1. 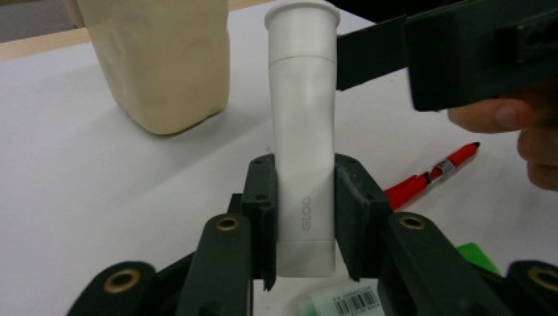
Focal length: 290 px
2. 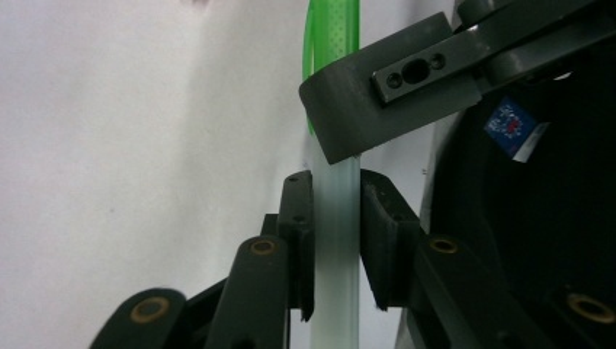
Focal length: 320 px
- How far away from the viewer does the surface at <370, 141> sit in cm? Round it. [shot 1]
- 26 centimeters
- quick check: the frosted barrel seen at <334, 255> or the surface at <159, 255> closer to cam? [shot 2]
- The frosted barrel seen at <334, 255>
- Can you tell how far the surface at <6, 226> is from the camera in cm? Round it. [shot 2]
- 12 centimeters
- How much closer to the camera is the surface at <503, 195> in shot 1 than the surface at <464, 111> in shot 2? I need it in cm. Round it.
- 9 centimeters
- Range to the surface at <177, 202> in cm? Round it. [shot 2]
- 14 centimeters
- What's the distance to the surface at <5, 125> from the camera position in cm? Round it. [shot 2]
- 12 centimeters
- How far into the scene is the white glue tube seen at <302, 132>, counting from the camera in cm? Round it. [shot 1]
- 8 centimeters
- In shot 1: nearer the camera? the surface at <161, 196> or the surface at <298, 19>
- The surface at <298, 19>
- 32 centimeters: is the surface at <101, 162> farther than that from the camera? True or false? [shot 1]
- False
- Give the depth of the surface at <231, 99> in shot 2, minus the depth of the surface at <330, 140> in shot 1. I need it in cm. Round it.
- 6 centimeters
